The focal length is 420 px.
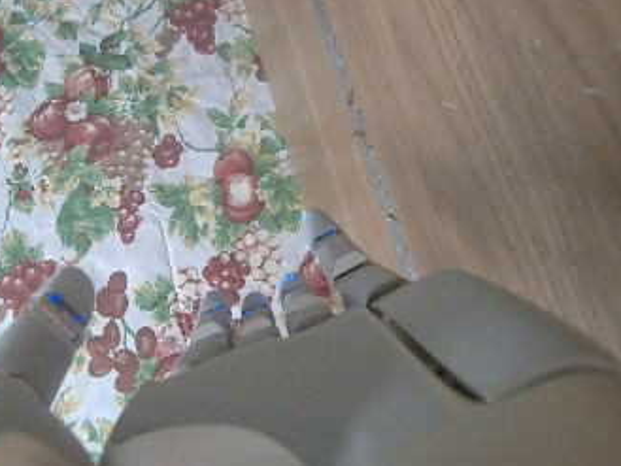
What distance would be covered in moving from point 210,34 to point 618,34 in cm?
56.6

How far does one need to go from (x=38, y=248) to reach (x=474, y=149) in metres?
0.516

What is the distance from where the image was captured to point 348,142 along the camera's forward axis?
33.9cm

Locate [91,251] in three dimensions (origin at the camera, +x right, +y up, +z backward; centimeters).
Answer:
(-28.2, -2.2, -50.2)

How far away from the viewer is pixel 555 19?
0.463ft

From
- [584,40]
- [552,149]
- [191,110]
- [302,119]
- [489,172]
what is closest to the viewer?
[584,40]

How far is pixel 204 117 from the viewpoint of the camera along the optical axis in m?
0.568

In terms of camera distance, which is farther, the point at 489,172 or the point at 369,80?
the point at 369,80

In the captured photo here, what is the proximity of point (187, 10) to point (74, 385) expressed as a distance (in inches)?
19.71

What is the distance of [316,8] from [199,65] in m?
0.308

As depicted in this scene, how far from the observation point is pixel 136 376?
1.568 ft

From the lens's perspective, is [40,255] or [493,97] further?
[40,255]

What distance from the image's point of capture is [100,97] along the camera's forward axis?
55.3 cm

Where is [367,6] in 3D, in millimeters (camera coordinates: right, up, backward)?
(30, 119, -253)

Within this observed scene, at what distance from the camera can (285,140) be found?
0.567m

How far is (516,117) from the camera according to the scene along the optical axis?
0.548ft

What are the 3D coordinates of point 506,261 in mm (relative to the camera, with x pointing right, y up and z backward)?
(79, -11, -193)

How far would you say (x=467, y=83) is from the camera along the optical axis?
187 millimetres

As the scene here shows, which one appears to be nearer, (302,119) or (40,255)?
(302,119)

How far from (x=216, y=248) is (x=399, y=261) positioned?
28.9 centimetres

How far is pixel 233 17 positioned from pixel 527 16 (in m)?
0.543

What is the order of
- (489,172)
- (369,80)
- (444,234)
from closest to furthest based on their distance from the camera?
1. (489,172)
2. (444,234)
3. (369,80)

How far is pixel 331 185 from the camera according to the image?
0.417 metres
